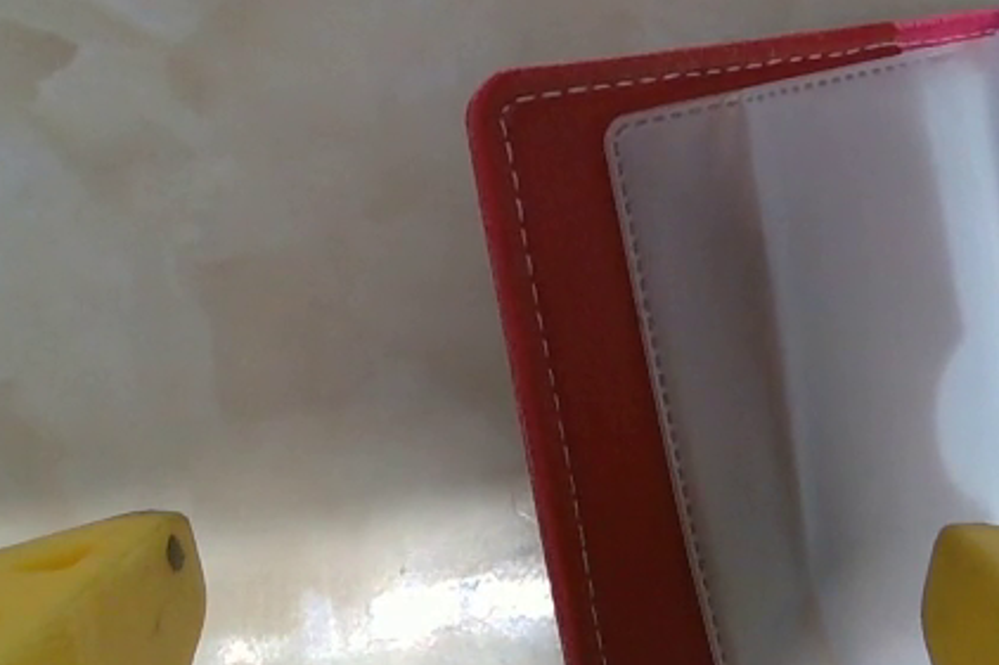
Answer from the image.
How far ahead of the fingertips is the card holder at 574,431, measured along the gripper's pointing direction? Roughly is fine.
roughly 0.03 metres
